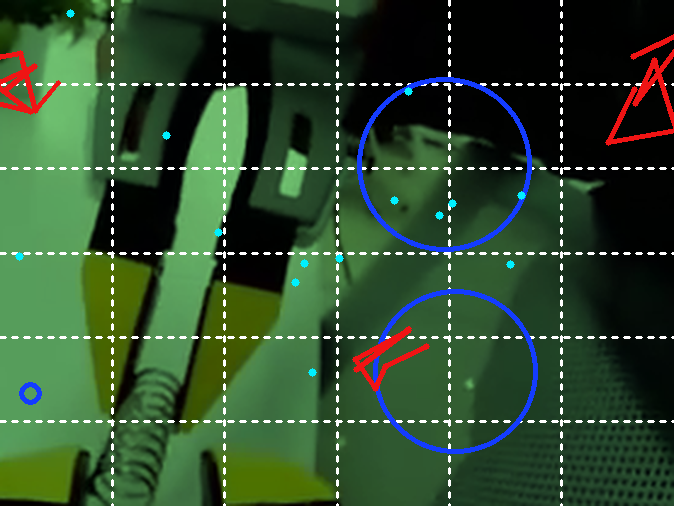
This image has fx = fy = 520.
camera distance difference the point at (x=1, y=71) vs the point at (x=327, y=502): 22.3 inches
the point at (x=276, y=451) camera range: 9.8 inches
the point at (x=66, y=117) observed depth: 26.1 inches
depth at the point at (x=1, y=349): 9.2 inches
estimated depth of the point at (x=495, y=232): 11.6 inches
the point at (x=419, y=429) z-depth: 10.2 inches
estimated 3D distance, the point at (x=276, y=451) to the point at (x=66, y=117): 24.7 inches
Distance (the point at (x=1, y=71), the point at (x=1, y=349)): 25.4 inches
